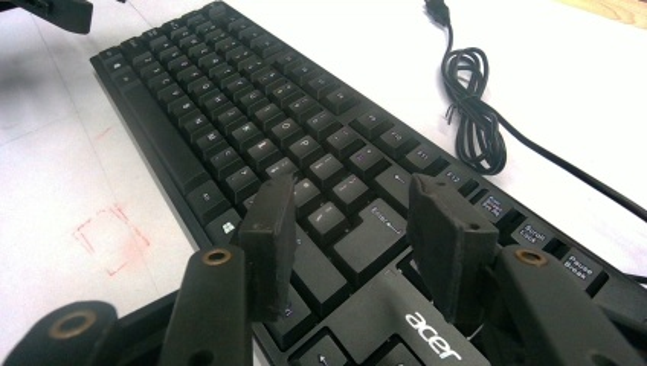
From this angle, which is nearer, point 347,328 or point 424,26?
point 347,328

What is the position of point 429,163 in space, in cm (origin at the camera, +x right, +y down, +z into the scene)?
(5.3, -0.9, 16.5)

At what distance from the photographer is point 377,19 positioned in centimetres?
30.4

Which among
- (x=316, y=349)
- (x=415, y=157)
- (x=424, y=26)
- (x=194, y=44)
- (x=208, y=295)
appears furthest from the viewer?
(x=424, y=26)

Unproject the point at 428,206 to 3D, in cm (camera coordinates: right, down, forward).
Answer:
(2.8, 0.6, 8.7)

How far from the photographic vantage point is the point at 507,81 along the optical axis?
0.239 meters

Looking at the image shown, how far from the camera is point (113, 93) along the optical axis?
240mm

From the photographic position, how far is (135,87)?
9.30 inches

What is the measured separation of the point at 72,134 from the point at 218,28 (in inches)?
5.50

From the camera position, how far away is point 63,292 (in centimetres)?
16.5

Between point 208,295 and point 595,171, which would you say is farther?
point 595,171

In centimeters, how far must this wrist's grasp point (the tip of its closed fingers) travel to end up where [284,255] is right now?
3.7

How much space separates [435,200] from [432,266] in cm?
1.7

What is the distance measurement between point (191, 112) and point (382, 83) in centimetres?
13.6

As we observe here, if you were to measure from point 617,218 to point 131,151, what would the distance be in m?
0.286

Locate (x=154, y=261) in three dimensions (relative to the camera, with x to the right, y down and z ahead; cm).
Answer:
(-8.7, 4.1, 17.1)

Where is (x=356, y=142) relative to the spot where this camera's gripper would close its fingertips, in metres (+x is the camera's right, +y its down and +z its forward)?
(0.009, -0.028, 0.068)

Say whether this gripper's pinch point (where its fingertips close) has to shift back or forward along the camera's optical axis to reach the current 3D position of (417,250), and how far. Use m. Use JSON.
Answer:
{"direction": "back", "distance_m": 0.017}

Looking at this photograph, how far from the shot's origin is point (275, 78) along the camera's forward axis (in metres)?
0.222

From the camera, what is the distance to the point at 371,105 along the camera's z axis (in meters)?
0.200

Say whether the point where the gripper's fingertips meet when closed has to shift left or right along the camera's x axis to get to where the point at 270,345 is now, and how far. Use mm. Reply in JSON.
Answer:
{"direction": "left", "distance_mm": 29}

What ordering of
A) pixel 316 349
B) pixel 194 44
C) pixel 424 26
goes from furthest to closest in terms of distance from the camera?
pixel 424 26 → pixel 194 44 → pixel 316 349

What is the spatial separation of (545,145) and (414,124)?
3.11 inches

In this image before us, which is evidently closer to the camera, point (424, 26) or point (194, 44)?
point (194, 44)

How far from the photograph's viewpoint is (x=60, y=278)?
0.555 feet

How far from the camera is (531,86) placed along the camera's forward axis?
0.769 ft

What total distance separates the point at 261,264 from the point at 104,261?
0.143 meters
